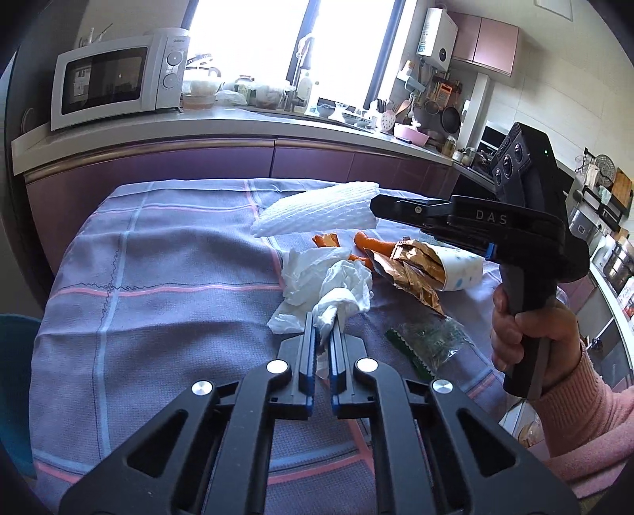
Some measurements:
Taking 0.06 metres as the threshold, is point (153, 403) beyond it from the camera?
yes
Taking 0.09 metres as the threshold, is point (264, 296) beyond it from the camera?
yes
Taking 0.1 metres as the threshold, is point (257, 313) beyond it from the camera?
yes
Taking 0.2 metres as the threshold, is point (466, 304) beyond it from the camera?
yes
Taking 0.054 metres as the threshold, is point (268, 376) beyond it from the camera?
yes
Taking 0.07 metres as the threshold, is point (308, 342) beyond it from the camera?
yes
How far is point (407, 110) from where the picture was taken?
1.474 metres
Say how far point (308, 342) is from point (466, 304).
0.260 metres
